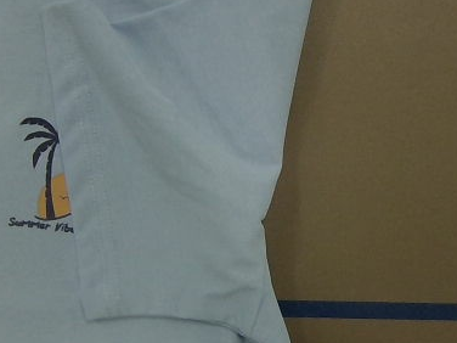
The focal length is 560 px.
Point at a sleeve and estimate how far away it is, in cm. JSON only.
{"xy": [174, 94], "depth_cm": 32.6}
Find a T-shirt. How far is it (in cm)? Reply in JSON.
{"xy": [99, 24], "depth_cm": 32.5}
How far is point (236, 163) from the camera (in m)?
0.325
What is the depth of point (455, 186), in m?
0.328
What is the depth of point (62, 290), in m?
0.320
